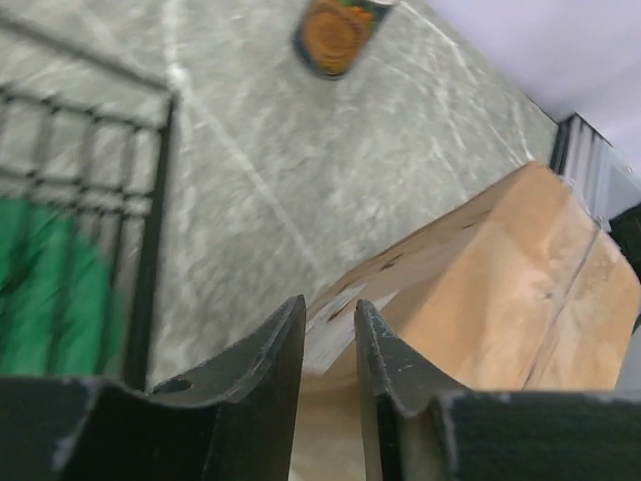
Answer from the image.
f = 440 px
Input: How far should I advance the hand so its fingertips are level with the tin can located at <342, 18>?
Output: The tin can located at <342, 18>: 34.7 centimeters.
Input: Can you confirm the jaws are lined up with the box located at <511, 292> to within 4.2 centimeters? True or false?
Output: false
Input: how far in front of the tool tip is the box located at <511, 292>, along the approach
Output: 2.6 centimeters forward.
